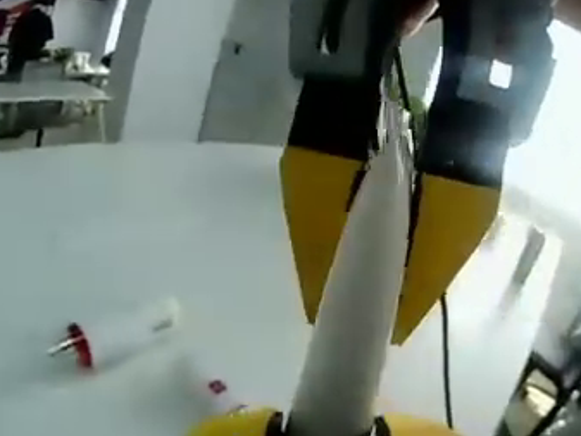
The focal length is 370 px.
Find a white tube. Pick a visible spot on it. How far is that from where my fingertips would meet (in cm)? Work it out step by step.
Where the fingertips would meet: at (325, 390), depth ≈ 12.4 cm
White tube: at (347, 316), depth ≈ 8.5 cm
Ahead = object depth - fingertip depth = 8.5 - 12.4 = -3.9 cm
Right of the fingertips ≈ 0.6 cm
Down from the fingertips ≈ -3.5 cm
Total distance = sqrt(ahead^2 + right^2 + down^2) = sqrt((-3.9)^2 + 0.6^2 + (-3.5)^2) = 5.3 cm
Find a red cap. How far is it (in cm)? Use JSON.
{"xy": [80, 345], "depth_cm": 27.4}
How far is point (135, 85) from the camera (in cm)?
212.5
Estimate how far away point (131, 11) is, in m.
2.029
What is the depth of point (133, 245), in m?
0.501
